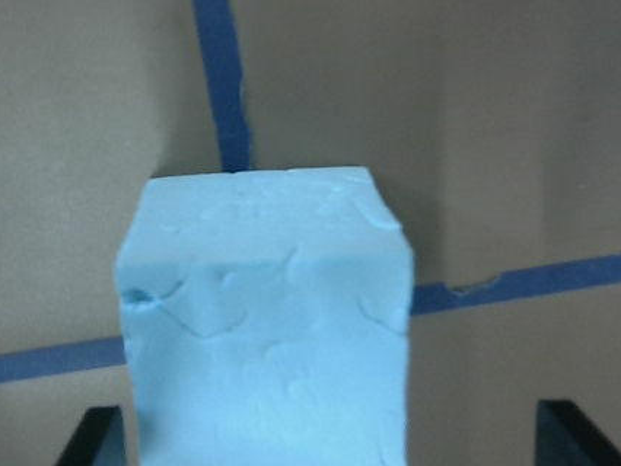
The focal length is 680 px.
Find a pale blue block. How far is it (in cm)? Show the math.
Location: (264, 283)
Edges: (126, 345), (406, 331)
Apparent size = √((406 - 126)² + (345 - 331)²) = 280 px
Real size ≈ 5.7 cm
Distance from the camera = focal length · real size / apparent size = 680 · 5.7 / 280 = 13.8 cm
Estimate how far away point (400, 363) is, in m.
0.140
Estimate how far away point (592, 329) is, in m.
0.209
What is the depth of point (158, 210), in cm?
16.3
